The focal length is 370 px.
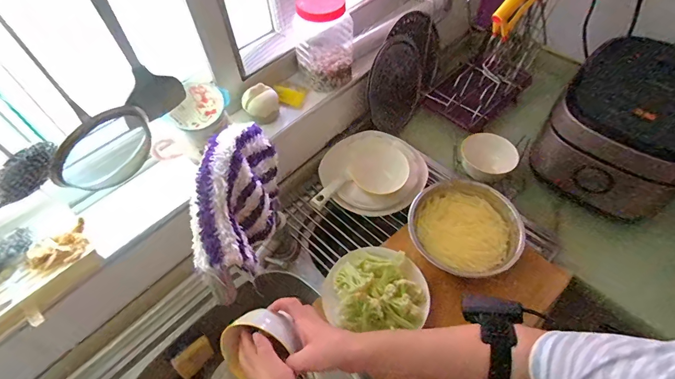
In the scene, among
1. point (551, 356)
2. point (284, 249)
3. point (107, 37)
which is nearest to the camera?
point (551, 356)

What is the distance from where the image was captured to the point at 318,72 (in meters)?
0.72

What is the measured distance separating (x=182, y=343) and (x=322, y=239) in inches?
12.45

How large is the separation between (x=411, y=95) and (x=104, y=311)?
75.6cm

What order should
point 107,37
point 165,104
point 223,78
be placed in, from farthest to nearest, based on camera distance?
1. point 223,78
2. point 165,104
3. point 107,37

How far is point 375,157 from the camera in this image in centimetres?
76.0

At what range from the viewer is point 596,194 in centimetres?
70.6

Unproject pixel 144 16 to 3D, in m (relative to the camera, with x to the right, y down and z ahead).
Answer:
(-0.295, -0.266, 0.572)

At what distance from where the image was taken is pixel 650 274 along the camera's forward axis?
742mm

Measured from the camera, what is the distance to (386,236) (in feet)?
2.41

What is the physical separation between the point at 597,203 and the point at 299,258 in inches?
23.10

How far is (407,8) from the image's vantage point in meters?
1.01

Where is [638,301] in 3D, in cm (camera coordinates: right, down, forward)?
(60.8, 22.6, 75.4)

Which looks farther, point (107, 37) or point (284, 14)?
point (284, 14)

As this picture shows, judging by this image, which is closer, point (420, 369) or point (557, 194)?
point (420, 369)

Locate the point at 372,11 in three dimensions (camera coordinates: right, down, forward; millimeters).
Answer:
(101, -516, 1082)

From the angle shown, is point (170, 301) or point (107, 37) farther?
point (170, 301)

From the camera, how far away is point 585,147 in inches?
25.60

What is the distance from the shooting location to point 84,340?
611 millimetres

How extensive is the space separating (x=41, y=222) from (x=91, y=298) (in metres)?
0.15

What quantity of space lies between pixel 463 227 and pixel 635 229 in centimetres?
34.8

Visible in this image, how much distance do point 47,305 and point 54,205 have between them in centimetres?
14.5

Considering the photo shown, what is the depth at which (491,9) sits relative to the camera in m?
0.68
